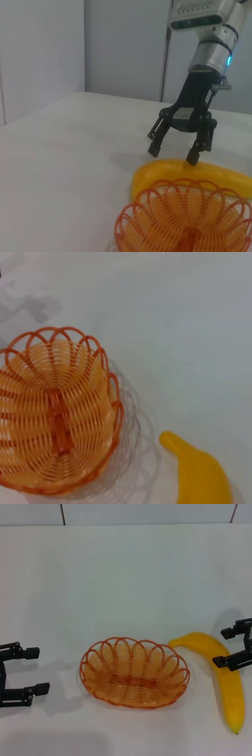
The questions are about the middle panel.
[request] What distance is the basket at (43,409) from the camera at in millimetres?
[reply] 303 mm.
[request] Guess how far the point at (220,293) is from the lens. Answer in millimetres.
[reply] 384 mm.
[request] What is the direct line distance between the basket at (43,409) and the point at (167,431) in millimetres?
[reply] 120 mm.
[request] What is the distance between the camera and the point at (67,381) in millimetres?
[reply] 323 mm.
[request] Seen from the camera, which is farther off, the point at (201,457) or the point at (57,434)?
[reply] The point at (57,434).
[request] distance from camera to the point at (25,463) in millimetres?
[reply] 260 mm.
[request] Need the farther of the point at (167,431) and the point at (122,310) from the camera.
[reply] The point at (122,310).
